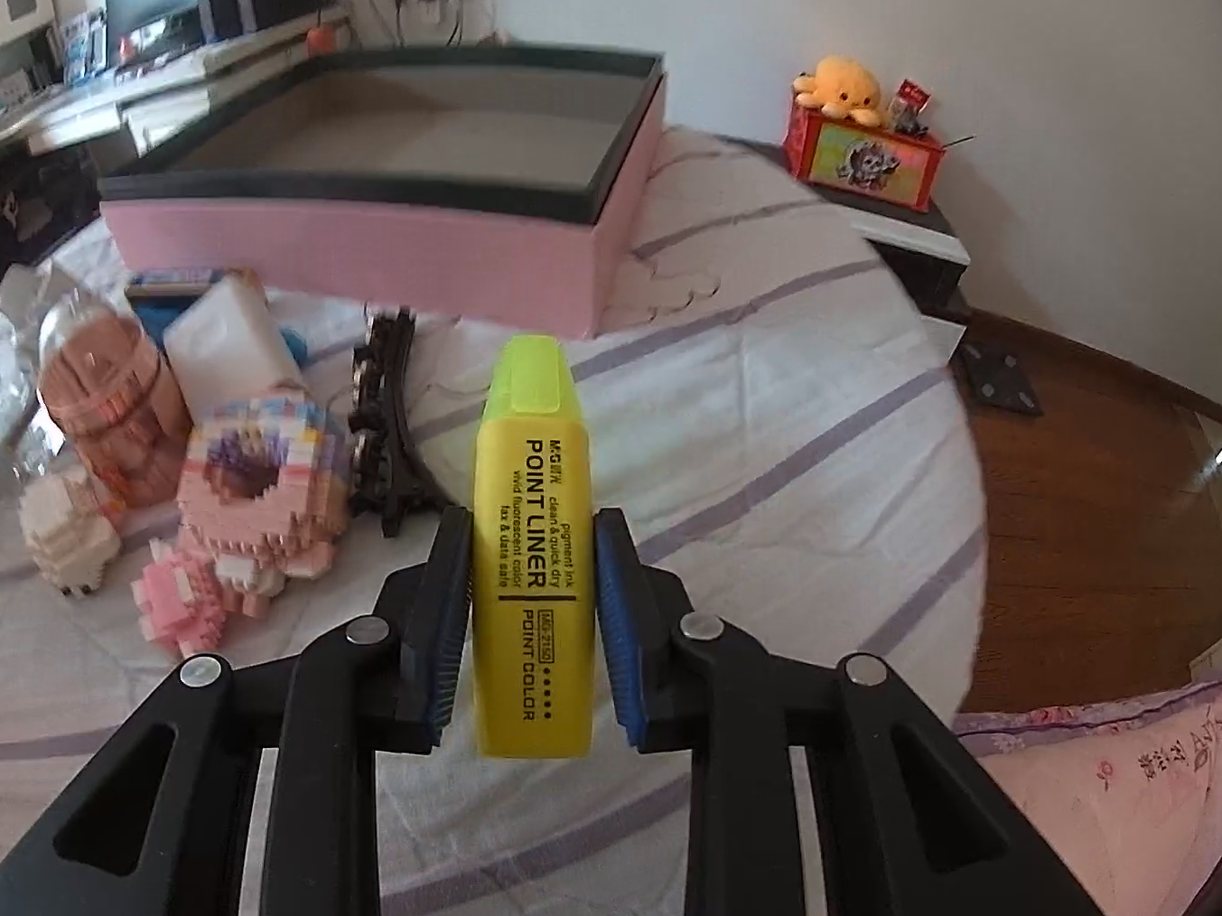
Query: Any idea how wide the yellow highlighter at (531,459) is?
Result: 2.2 centimeters
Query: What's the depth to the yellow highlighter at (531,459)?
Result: 11.2 centimeters
